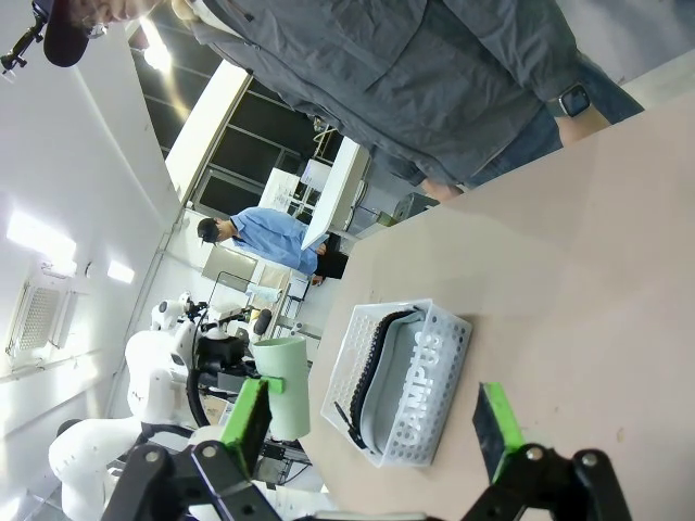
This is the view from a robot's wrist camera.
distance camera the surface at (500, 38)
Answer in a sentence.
The camera is 0.37 m from the surface at (500, 38).
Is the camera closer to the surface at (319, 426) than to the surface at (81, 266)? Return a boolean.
True
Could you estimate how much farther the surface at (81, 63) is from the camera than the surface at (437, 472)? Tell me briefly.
Roughly 1.63 m.
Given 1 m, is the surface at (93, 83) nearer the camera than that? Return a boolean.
False
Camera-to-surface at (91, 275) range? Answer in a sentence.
The depth is 3.71 m.
